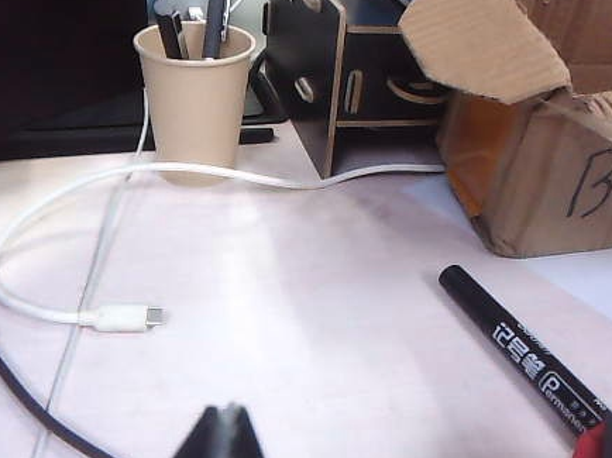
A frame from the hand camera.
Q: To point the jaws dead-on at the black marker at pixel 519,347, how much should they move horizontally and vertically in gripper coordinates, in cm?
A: Right by 11.4 centimetres and down by 13.7 centimetres.
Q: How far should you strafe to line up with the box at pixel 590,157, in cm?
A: Right by 16.4 centimetres.
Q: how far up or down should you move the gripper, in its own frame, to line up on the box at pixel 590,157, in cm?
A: Down by 7.7 centimetres.
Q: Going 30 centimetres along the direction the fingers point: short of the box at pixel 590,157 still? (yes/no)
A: No.
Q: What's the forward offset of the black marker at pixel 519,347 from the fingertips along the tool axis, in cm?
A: 15.9 centimetres.
